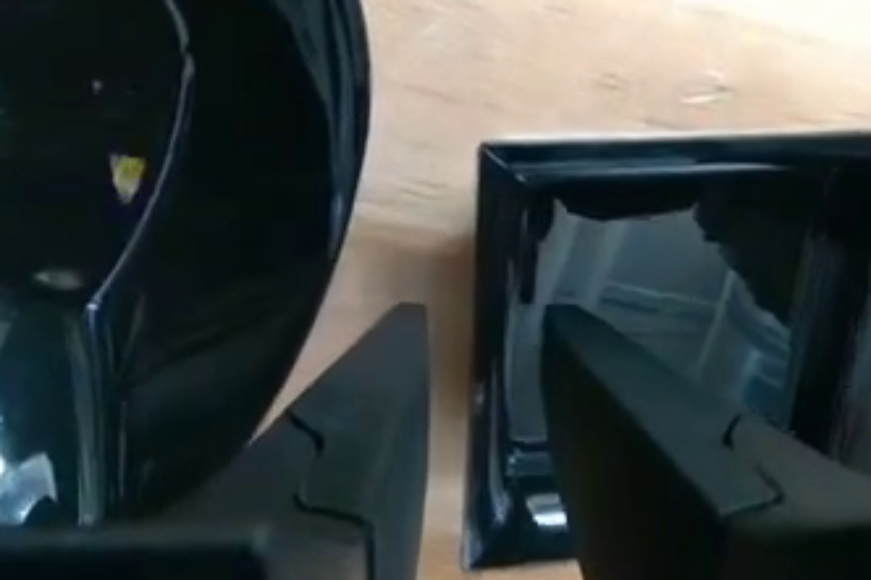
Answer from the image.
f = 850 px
- How far is it from the fingertips to the black plate @ (746, 242)?
- ~4.2 cm.
